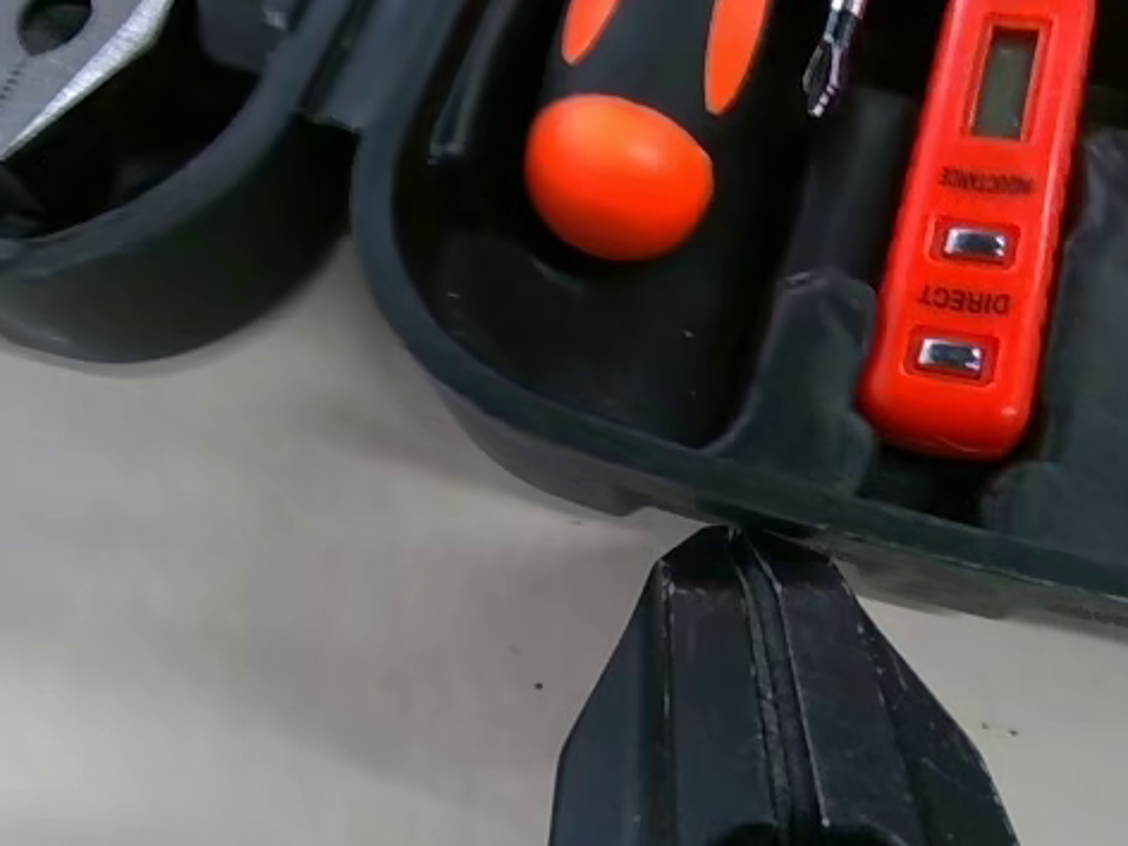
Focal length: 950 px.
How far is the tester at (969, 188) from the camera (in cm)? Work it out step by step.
Real size ≈ 1.7 cm
Endpoints: (906, 177), (1066, 206)
Size in pixels = sqrt((1066 - 906)^2 + (206 - 177)^2) = 163 px
Distance from the camera = focal length * real size / size in pixels = 950 * 1.7 / 163 = 9.9 cm
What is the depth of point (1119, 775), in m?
0.102
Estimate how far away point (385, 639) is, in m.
0.106
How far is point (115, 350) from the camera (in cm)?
11.0
